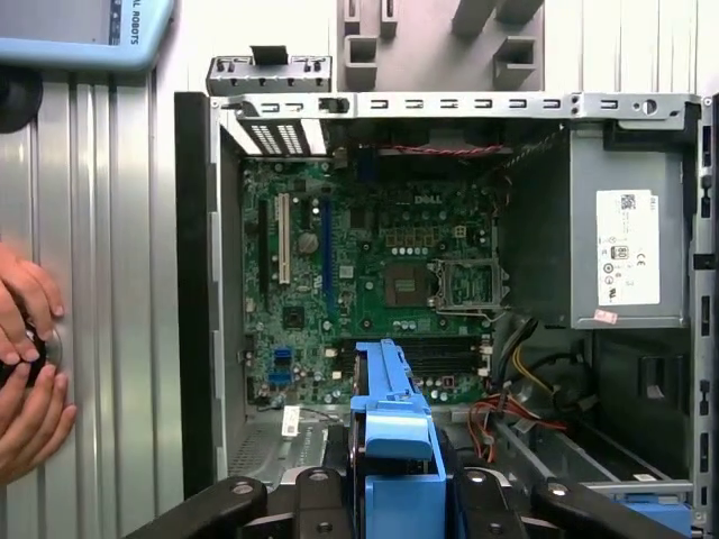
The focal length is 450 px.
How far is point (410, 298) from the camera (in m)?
0.434
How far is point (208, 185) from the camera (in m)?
0.279
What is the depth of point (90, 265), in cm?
44.6
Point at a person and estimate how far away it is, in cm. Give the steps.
Position in the image: (33, 410)
Edge pixels: (38, 265), (38, 465)
Apparent size = 465 - 265 = 200 px
Real size ≈ 19.6 cm
Depth = focal length * real size / apparent size = 450 * 19.6 / 200 = 44.1 cm
